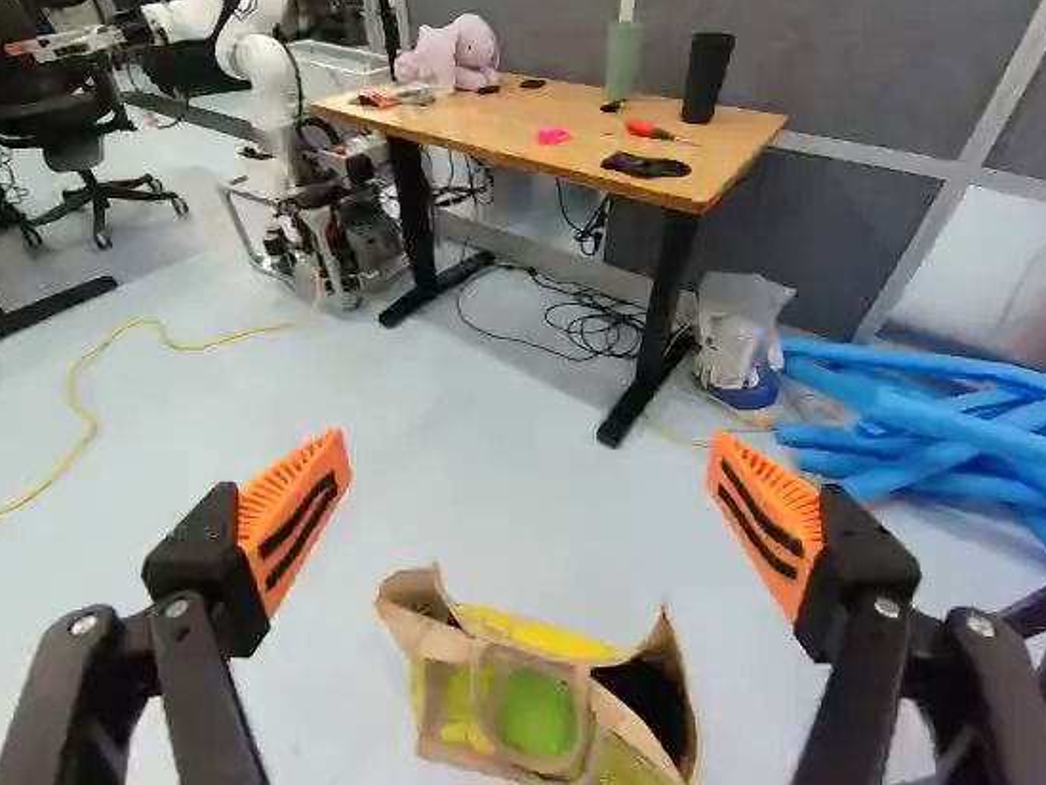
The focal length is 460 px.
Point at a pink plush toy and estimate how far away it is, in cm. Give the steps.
Location: (454, 56)
Edges: (397, 58), (499, 50)
Span in pixels = sqrt((499 - 397)**2 + (58 - 50)**2) = 102 px
Real span ~ 26.1 cm
Depth = focal length * real span / span in pixels = 460 * 26.1 / 102 = 117.7 cm
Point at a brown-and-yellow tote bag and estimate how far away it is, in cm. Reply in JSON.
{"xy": [538, 717], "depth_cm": 66.9}
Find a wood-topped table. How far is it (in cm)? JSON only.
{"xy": [492, 138], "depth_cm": 95.1}
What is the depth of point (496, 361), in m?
1.456
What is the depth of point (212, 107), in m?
3.491
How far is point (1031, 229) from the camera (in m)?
1.005
